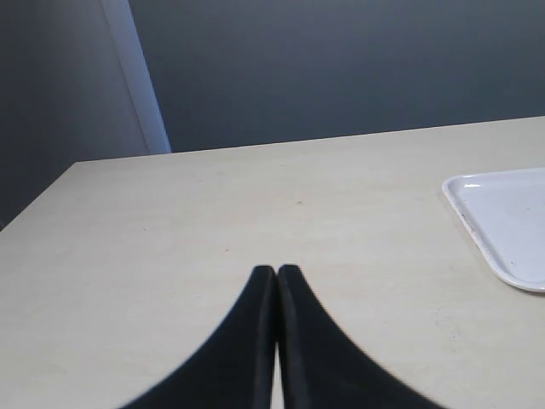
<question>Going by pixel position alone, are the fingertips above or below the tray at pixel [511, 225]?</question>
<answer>In the picture, the fingertips are below the tray at pixel [511, 225].</answer>
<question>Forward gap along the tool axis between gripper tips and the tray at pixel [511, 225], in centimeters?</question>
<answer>Around 29.4 centimeters to go.</answer>
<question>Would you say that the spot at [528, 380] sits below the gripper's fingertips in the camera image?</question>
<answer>Yes.</answer>
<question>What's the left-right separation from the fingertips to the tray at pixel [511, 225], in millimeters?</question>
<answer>Estimate: 247 millimeters right.</answer>
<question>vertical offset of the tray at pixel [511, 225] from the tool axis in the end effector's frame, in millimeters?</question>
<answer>Shift 120 millimeters down.</answer>
